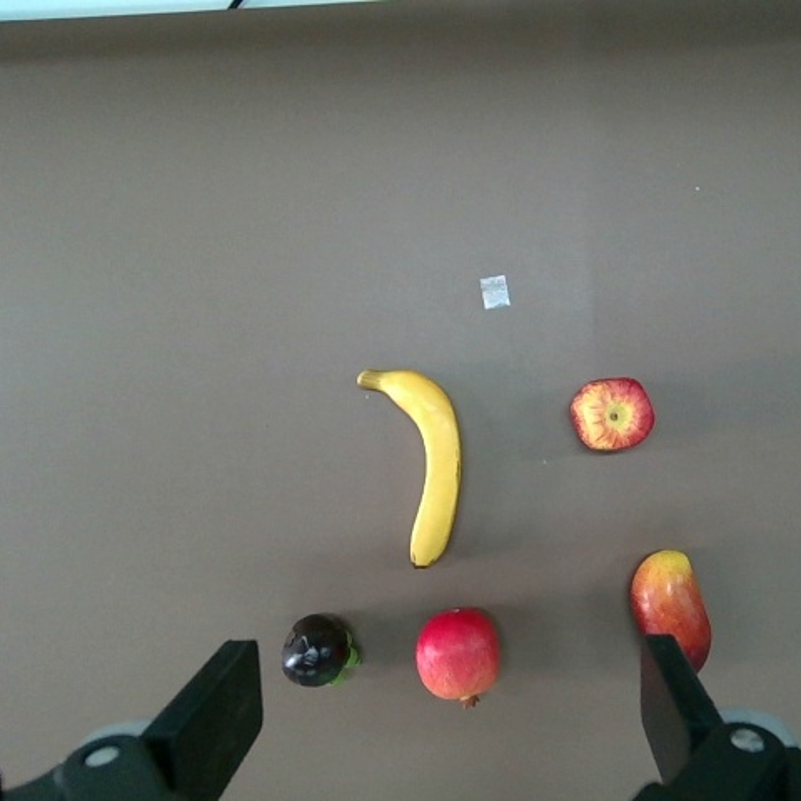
Lining the jaws up with the apple at (613,416) requires a translation of 0.112 m to the right and 0.020 m up.
To center on the banana at (429,463), the arm must translate left.
Counting only the direction the gripper points, the apple at (613,416) is ahead of the jaw tips by 0.403 m.
